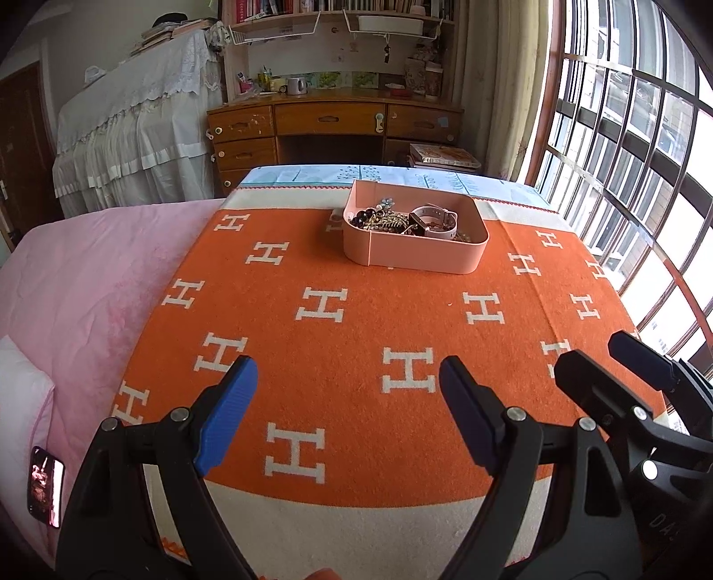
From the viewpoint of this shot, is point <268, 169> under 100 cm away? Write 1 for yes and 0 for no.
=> 1
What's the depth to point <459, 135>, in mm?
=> 1059 mm
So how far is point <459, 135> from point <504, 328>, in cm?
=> 112.3 cm
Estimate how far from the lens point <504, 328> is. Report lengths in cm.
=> 25.5 cm
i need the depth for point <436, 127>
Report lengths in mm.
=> 1041 mm
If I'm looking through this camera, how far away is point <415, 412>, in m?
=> 0.200 m
